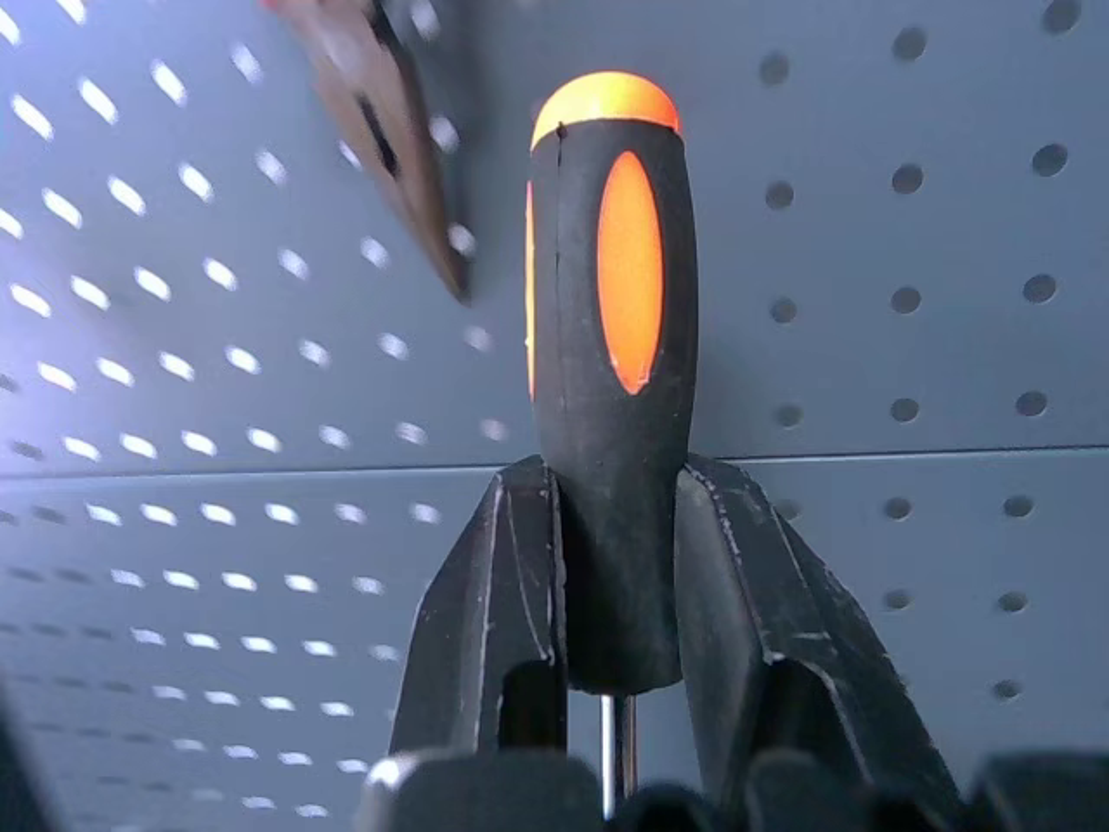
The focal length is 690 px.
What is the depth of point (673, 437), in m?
0.089
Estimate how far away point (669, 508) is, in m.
0.088
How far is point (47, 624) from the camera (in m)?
0.223
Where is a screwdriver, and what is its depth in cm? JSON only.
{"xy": [616, 347], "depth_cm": 8.7}
